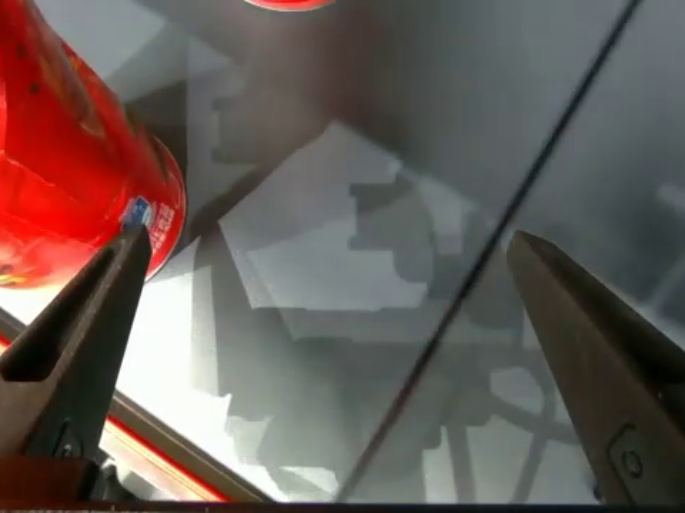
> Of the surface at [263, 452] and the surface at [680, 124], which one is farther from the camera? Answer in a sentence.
Between the surface at [263, 452] and the surface at [680, 124], the one that lies farther from the camera is the surface at [680, 124].
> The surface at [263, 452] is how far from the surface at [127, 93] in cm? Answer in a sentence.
Taking depth into account, the surface at [127, 93] and the surface at [263, 452] are 15.2 centimetres apart.
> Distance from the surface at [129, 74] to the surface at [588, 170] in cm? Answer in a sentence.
The real-world distance between the surface at [588, 170] and the surface at [129, 74] is approximately 19.1 centimetres.
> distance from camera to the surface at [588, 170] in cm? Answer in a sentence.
In camera coordinates, the surface at [588, 170] has a depth of 19.5 centimetres.
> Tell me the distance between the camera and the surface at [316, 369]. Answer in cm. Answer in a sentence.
The distance between the lens and the surface at [316, 369] is 17.0 centimetres.
